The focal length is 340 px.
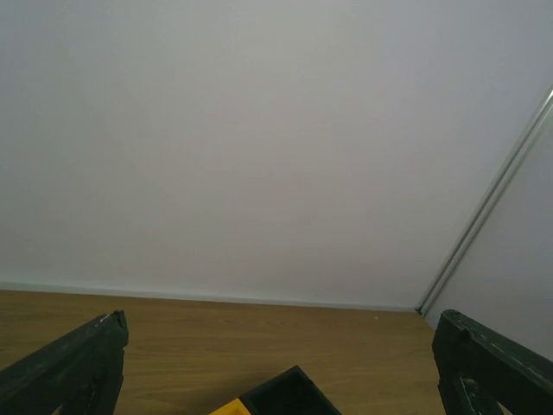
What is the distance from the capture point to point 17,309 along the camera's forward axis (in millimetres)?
547

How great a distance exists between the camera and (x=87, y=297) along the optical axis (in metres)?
0.616

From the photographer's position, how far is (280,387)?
0.509 meters

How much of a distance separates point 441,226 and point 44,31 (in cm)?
91.2

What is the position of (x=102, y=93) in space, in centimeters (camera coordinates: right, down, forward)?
(-26.0, -17.6, 50.5)

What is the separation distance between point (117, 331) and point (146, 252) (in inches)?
23.59

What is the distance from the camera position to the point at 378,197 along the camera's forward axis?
0.773 metres

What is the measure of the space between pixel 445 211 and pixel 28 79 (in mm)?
898

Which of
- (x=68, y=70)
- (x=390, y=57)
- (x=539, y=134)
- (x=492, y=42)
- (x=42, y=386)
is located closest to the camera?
(x=42, y=386)

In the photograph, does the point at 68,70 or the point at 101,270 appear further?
the point at 101,270

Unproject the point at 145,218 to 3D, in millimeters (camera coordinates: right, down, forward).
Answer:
(-238, 13, 620)

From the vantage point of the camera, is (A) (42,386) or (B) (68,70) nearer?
(A) (42,386)

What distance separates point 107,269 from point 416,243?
0.735 meters

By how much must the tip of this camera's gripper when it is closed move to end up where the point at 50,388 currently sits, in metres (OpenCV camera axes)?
(-0.045, 0.001, -0.029)

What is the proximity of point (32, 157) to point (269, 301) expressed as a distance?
1.779 feet

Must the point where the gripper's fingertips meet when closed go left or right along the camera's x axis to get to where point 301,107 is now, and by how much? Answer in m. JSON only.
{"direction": "right", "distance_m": 0.046}

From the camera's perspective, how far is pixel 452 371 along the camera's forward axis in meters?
0.085

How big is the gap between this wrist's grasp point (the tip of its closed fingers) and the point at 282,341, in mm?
632

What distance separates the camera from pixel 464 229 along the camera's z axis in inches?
36.32

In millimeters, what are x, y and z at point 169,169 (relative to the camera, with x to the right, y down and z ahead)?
(-184, -73, 591)

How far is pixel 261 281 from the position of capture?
77.7 centimetres

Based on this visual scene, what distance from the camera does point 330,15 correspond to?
1.818 feet

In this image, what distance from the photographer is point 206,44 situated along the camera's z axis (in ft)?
1.698

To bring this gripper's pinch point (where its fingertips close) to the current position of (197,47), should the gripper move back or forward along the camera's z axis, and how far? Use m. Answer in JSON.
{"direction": "forward", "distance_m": 0.420}

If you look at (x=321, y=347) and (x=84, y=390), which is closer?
(x=84, y=390)

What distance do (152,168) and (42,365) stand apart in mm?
552

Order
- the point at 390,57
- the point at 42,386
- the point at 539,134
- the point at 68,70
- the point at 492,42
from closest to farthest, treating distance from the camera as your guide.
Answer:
the point at 42,386
the point at 68,70
the point at 390,57
the point at 492,42
the point at 539,134
